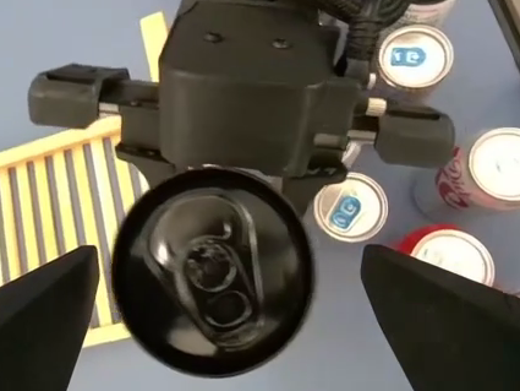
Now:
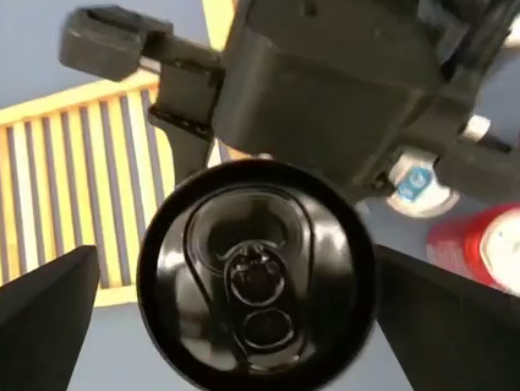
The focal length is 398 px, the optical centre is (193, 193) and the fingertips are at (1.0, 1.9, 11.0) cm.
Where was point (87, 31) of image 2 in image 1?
[49, 91]
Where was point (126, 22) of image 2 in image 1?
[82, 77]
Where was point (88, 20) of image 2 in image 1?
[48, 81]
